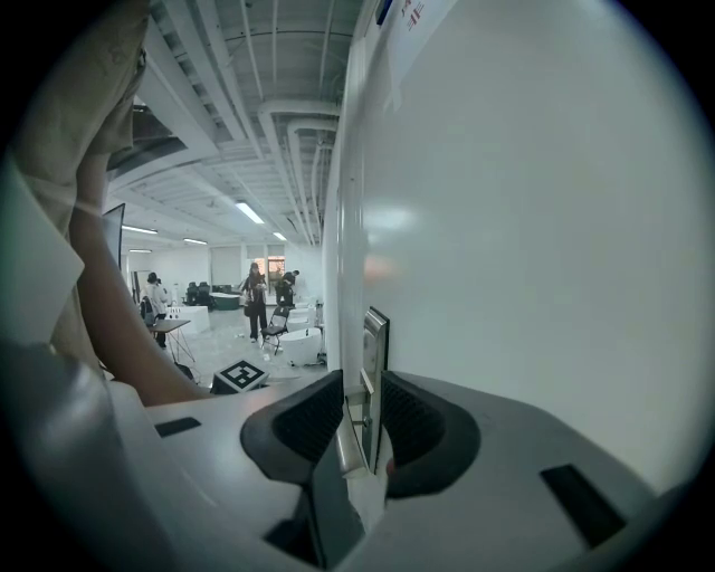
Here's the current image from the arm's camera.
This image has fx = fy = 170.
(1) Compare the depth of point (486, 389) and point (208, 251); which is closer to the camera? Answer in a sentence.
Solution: It's point (486, 389).
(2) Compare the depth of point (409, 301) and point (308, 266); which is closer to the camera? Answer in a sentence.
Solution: It's point (409, 301).
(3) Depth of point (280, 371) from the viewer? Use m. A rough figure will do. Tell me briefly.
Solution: About 2.3 meters.
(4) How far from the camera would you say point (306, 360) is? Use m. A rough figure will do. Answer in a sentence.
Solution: The depth is 2.5 meters.
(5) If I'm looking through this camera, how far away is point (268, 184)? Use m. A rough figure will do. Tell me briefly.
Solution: 2.1 meters.
